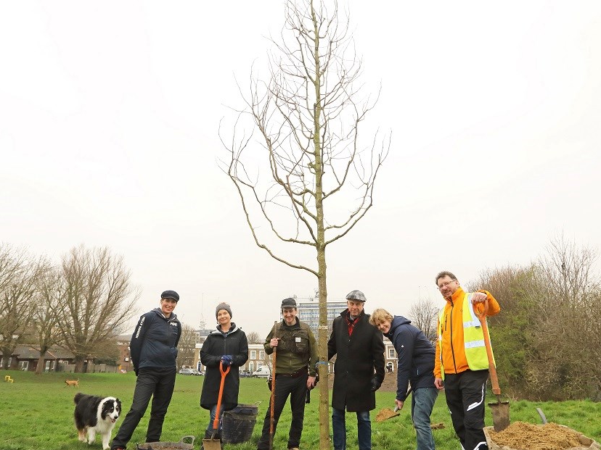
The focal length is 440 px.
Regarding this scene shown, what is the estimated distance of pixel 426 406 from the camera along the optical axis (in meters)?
5.65

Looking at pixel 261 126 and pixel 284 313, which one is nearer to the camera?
pixel 261 126

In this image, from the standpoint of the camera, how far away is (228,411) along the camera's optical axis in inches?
267

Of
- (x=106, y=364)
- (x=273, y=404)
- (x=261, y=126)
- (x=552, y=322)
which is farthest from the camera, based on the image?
(x=106, y=364)

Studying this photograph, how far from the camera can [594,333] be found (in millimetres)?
14782

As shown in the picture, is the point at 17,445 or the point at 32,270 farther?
the point at 32,270

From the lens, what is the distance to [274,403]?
6275 millimetres

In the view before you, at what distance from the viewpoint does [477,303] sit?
459cm

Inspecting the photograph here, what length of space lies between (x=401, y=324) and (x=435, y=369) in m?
0.99

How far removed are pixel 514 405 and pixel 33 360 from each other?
228 feet

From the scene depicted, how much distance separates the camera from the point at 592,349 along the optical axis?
48.6ft

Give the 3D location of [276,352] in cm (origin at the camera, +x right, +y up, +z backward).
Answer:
(-33, -181, -631)

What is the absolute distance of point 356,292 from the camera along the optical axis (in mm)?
5565

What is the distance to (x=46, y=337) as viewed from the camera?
1403 inches

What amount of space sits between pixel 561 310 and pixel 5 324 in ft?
123

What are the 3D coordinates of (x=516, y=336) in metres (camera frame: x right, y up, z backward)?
(10.77, -5.54, -21.47)

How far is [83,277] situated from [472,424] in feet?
121

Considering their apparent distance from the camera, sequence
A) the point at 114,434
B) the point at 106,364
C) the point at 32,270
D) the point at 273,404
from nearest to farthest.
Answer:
the point at 273,404 → the point at 114,434 → the point at 32,270 → the point at 106,364

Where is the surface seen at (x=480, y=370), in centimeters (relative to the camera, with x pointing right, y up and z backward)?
(189, -152, -454)

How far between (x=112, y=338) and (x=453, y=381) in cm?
3869

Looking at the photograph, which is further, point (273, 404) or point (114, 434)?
point (114, 434)

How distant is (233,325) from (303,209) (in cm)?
260

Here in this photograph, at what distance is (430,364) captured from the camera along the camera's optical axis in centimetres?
582
